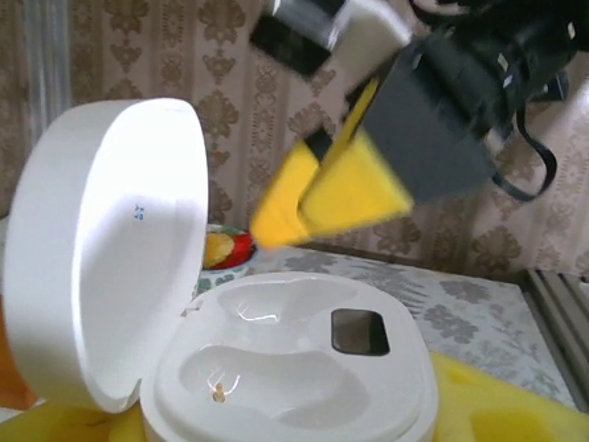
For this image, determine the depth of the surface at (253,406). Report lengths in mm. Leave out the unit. 63
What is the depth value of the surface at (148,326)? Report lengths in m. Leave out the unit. 0.083
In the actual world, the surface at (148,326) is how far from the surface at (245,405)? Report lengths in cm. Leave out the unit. 2.7
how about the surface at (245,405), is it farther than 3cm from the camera yes
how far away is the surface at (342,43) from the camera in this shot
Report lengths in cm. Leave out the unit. 25.2
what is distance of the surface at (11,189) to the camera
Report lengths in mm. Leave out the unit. 742
